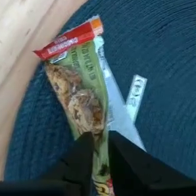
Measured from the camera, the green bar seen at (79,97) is 12 cm away.
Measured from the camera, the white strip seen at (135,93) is 15 cm away.
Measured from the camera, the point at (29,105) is 12 cm away.
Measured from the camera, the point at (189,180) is 6 cm away.
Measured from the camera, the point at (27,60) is 13 cm away.
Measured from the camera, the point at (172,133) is 16 cm away.
